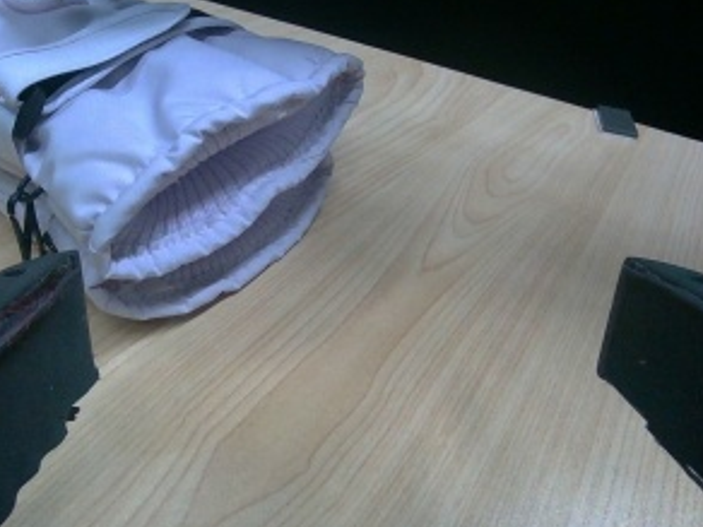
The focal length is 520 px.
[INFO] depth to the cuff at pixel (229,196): 0.168 metres
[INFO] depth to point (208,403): 0.148 metres
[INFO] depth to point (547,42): 0.409 metres
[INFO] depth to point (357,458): 0.142 metres
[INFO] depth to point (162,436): 0.137 metres
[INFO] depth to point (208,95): 0.150 metres
